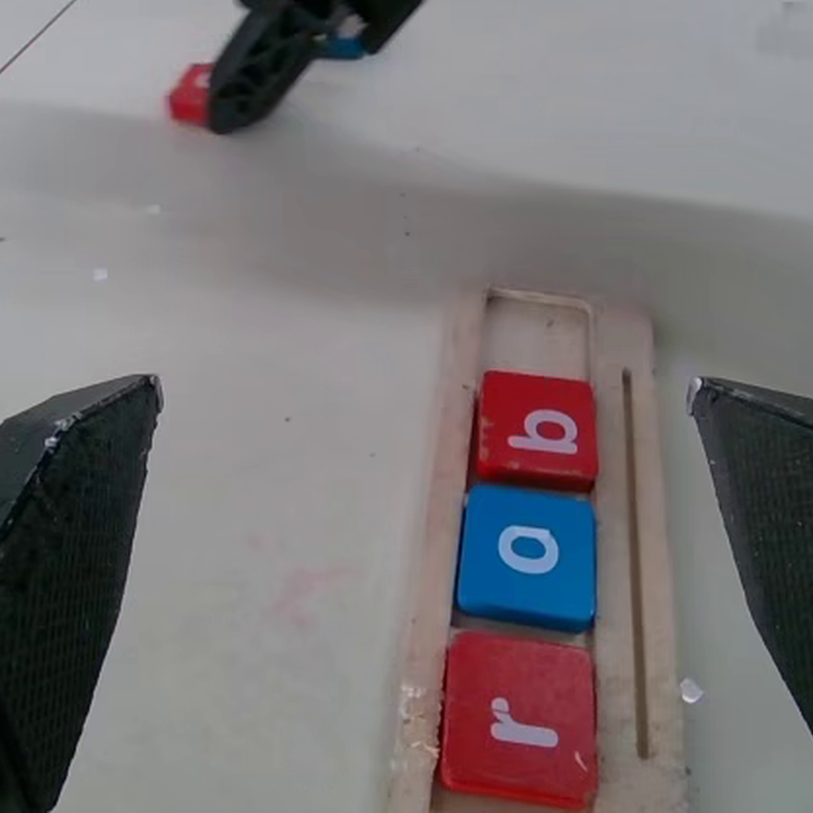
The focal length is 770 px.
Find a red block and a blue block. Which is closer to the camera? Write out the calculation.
Red block: at (519, 696), depth: about 16.2 cm
Blue block: at (527, 541), depth: about 18.5 cm
Comparison: 16.2 < 18.5
Answer: red block
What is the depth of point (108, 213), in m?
0.277
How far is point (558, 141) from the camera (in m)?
0.307
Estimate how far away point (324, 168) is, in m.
0.294
